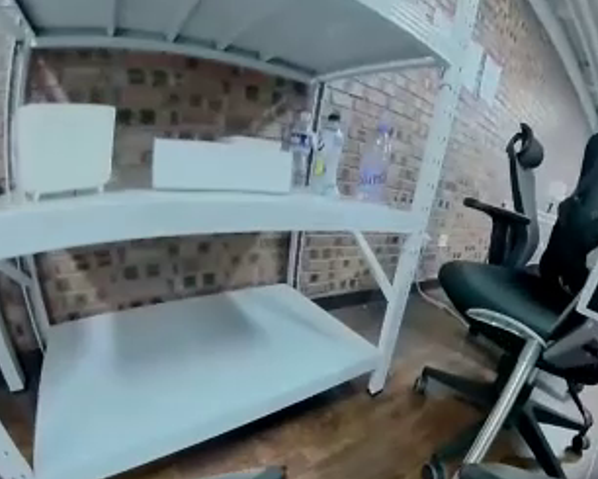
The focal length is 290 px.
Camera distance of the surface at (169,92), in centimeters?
92.5 centimeters.

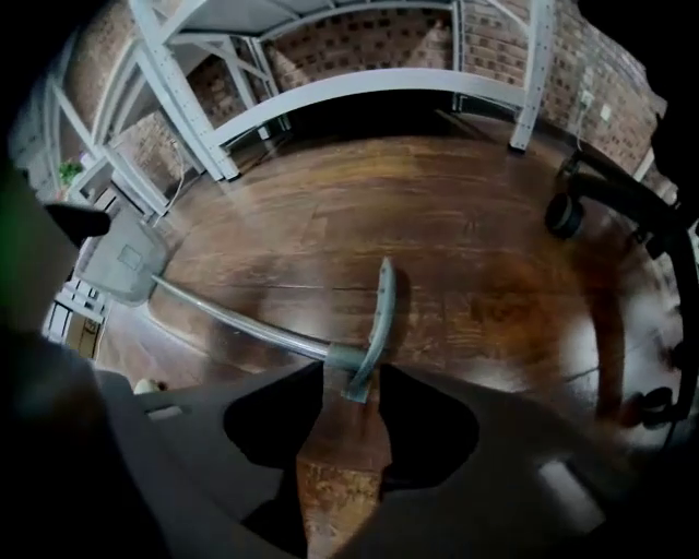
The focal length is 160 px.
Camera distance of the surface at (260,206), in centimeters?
31.7 centimeters.

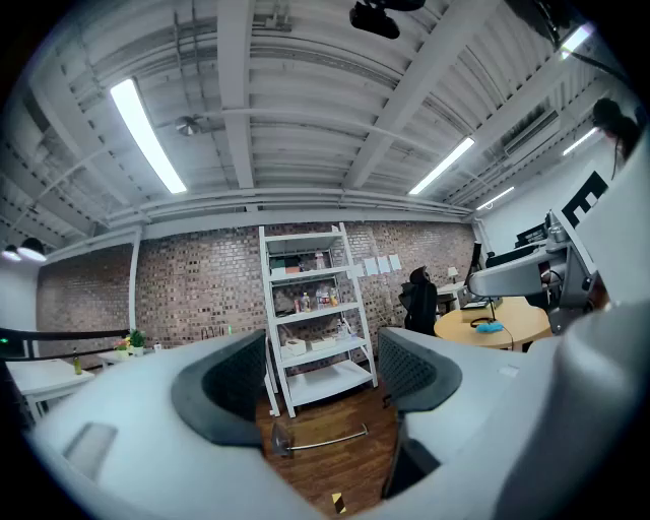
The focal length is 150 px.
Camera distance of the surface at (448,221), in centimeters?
373.8 centimeters.

